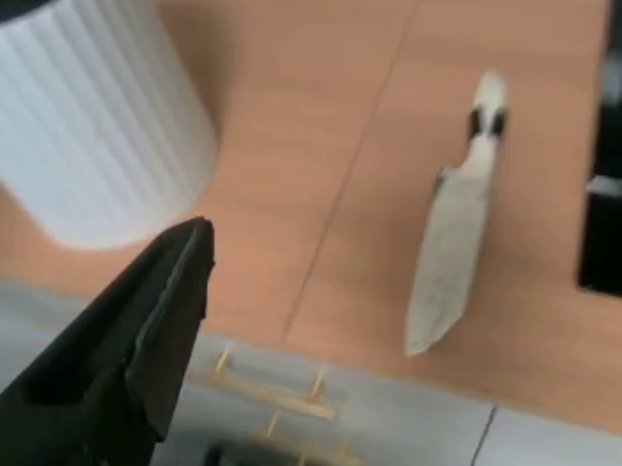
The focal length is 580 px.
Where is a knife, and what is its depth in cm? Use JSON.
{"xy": [459, 238], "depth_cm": 43.1}
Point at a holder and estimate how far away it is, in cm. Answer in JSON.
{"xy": [31, 78], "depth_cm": 31.5}
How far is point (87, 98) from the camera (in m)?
0.343
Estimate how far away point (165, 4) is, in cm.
61.0
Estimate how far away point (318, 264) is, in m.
0.440
